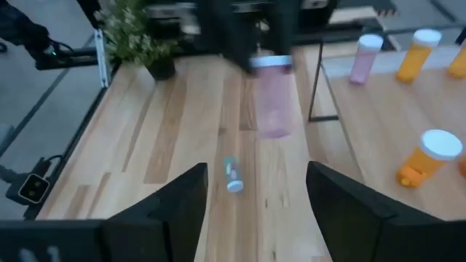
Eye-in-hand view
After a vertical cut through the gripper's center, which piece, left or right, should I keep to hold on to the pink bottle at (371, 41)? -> right
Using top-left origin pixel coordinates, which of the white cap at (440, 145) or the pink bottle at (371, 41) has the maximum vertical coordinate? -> the white cap
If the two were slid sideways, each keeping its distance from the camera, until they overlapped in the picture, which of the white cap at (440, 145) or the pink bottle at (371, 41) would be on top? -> the white cap
